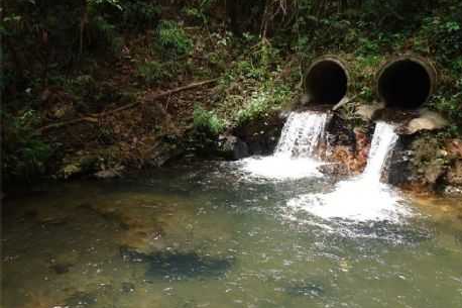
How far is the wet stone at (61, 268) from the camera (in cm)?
493.2
